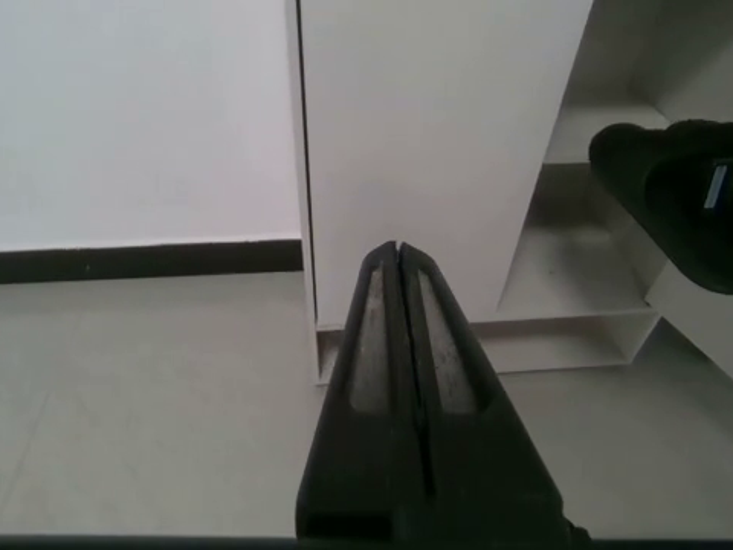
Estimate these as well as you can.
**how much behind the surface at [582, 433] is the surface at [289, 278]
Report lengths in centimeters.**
10.5

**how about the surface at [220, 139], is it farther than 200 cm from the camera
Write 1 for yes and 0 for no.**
0

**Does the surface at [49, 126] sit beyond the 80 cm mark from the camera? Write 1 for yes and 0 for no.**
0

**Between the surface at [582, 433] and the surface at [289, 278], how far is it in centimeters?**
46.2

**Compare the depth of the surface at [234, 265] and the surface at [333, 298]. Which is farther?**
surface at [234, 265]

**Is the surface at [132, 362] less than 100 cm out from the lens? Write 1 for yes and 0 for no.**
1

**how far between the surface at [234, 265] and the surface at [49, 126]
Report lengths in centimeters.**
29.5

